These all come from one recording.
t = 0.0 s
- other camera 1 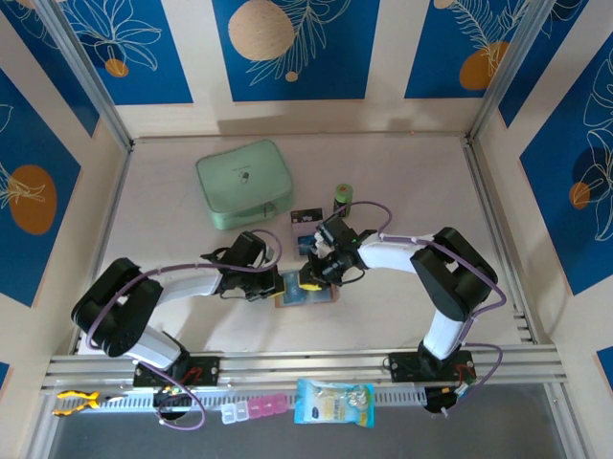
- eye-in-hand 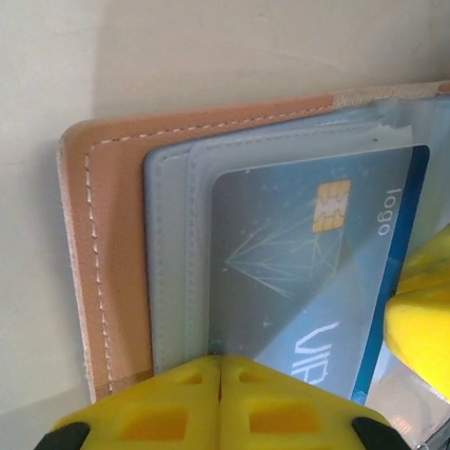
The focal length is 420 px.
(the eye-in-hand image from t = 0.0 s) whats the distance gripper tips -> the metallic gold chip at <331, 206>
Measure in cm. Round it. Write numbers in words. five centimetres
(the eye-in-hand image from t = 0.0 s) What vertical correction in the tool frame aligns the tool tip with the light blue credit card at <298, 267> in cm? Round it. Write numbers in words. two centimetres up
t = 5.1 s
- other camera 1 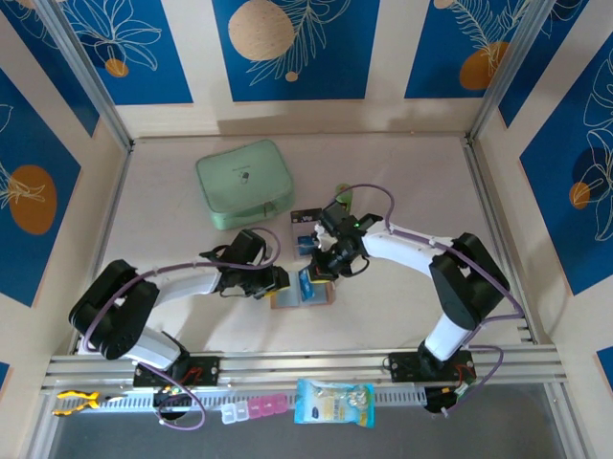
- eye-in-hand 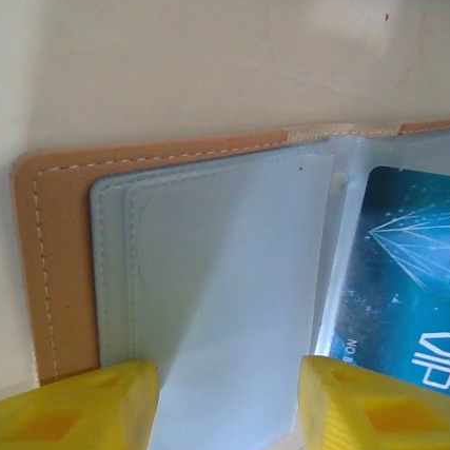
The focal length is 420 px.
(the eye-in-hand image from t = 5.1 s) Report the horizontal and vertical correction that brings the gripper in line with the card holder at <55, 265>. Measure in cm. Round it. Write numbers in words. three centimetres to the left, then three centimetres up
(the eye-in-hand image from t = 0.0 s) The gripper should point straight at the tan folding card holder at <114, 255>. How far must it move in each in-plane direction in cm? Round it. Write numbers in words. two centimetres to the left, then four centimetres up
